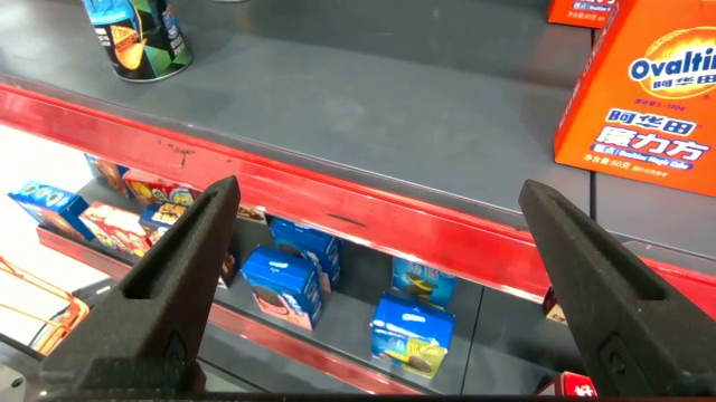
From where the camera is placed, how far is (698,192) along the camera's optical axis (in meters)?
0.191

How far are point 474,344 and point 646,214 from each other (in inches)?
15.76

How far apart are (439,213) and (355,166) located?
0.188 ft

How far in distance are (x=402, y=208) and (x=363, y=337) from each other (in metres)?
0.385

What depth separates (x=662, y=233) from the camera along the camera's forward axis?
17.7 cm

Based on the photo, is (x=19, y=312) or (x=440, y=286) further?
(x=19, y=312)

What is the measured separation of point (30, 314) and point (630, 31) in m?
1.501

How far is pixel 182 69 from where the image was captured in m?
0.312

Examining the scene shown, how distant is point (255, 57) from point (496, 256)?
0.839 feet

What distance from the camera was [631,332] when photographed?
72 mm

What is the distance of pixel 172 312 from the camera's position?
0.246 feet

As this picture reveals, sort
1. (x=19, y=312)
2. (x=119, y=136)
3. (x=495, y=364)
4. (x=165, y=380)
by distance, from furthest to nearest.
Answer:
(x=19, y=312), (x=495, y=364), (x=119, y=136), (x=165, y=380)

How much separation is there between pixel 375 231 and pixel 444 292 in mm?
341

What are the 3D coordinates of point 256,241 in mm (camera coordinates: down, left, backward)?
(72, 175, -653)

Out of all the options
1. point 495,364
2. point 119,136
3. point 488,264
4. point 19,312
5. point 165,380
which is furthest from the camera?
point 19,312

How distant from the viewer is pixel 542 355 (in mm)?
514

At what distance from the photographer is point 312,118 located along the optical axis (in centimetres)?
25.6

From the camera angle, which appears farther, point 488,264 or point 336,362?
point 336,362

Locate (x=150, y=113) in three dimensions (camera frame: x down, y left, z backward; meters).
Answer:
(-0.066, 0.153, -0.273)

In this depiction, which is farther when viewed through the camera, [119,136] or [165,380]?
[119,136]

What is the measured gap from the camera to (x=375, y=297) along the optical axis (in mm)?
578

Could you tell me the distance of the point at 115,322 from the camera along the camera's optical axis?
6.8 centimetres

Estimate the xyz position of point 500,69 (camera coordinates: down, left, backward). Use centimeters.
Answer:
(-10.2, -11.2, -28.2)
